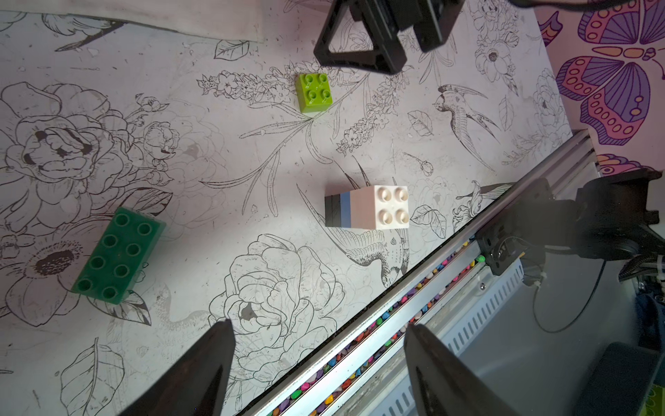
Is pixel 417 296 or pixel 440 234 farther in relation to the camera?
pixel 440 234

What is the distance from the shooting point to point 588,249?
11.55 inches

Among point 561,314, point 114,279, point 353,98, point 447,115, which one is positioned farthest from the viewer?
point 561,314

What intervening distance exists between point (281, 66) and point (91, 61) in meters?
0.162

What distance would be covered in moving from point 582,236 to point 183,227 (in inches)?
18.25

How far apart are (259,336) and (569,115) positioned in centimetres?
72.7

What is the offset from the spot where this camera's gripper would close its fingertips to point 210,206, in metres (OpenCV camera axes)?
(-0.105, -0.049, 0.124)

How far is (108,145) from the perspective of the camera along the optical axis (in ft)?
0.637

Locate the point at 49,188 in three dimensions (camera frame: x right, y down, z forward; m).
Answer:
(-0.210, -0.012, 0.179)

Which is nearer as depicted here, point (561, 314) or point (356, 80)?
point (356, 80)

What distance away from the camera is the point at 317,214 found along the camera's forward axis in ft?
0.847

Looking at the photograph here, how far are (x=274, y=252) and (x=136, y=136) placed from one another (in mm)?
155

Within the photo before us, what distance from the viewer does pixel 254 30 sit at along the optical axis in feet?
0.782

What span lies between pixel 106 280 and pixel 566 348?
0.663m

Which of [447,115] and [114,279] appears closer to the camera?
[114,279]

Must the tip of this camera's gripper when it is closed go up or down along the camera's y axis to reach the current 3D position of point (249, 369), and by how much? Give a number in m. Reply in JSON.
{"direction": "down", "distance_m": 0.097}

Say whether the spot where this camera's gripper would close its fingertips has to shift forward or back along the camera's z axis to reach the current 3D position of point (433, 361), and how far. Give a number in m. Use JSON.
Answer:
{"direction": "back", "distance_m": 0.022}

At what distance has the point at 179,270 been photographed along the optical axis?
0.679 feet

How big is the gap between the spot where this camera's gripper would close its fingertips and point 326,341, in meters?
0.184

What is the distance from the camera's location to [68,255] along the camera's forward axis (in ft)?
0.592

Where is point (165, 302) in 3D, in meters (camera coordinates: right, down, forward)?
(-0.135, 0.079, 0.202)

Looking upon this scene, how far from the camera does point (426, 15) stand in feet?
0.458

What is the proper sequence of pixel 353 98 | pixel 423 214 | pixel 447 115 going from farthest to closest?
pixel 447 115 > pixel 423 214 > pixel 353 98

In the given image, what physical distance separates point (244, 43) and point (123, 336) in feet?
0.897

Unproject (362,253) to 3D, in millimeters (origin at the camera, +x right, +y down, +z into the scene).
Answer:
(48, 55, 276)

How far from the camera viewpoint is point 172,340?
202 mm

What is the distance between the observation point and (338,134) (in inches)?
10.80
